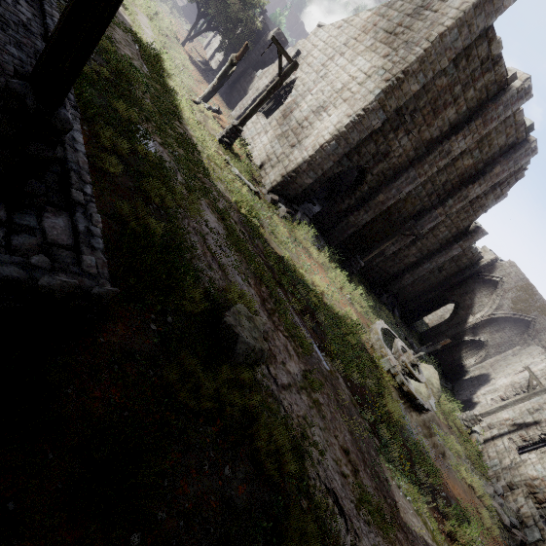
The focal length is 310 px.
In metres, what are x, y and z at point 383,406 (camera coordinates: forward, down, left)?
(9.70, 4.14, -3.45)

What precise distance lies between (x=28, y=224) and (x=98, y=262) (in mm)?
824

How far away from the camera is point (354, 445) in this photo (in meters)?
7.26

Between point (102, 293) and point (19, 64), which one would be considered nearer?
point (102, 293)

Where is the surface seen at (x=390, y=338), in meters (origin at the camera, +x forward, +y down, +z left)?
(14.95, 3.12, -5.65)

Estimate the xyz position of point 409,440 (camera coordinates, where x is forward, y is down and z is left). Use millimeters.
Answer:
(9952, 5333, -4342)

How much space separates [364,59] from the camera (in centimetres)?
1528

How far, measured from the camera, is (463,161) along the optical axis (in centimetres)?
1761

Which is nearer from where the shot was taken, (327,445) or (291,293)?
(327,445)

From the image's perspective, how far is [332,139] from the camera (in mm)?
14363

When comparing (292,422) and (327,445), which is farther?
(327,445)

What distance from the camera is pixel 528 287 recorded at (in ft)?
82.7

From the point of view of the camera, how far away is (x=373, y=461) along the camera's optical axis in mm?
7403

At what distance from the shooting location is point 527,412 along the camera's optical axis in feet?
58.9

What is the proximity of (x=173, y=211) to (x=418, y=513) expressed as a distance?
30.7ft

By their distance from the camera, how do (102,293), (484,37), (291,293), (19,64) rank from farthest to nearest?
(484,37) → (291,293) → (19,64) → (102,293)

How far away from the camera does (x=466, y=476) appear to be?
11443mm

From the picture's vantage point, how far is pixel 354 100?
46.4 ft

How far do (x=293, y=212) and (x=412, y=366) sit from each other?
29.1 feet

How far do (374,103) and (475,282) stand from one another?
20.3m

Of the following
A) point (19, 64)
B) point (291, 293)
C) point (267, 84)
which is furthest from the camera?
point (267, 84)

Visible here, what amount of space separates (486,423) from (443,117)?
702 inches

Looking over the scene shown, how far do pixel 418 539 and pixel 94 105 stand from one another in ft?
40.5
